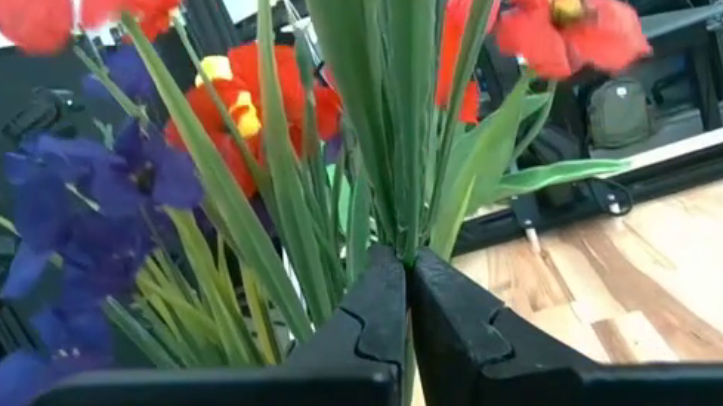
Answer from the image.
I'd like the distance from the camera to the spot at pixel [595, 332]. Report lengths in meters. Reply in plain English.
Along the camera's viewing axis, the spot at pixel [595, 332] is 0.421m out.

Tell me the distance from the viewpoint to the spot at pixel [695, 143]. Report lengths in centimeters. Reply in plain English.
In camera coordinates, the spot at pixel [695, 143] has a depth of 71.2cm.

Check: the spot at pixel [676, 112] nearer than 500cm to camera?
Yes

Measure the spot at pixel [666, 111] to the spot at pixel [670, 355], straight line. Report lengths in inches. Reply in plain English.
The vector from the spot at pixel [666, 111] to the spot at pixel [670, 355] has a length of 138.9in.

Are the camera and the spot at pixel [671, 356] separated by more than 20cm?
Yes

